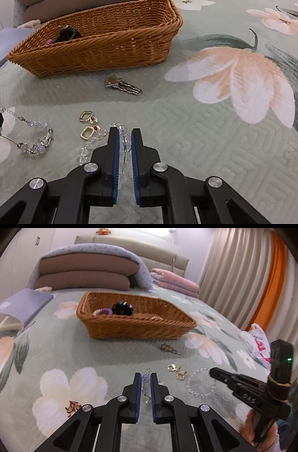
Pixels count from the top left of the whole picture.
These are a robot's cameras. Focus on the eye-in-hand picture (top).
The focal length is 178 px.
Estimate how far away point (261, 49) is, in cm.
22.8
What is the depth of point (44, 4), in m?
0.689
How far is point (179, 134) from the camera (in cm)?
15.7
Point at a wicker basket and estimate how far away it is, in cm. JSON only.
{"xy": [103, 45], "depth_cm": 21.6}
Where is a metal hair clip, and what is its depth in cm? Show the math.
Position in the image: (123, 86)
Edge pixels: (104, 80), (141, 89)
Size in the image = √((141 - 104)² + (89 - 80)²) = 38 px
Actual size ≈ 5.1 cm
Distance from the camera = focal length · actual size / size in the image = 178 · 5.1 / 38 = 23.9 cm
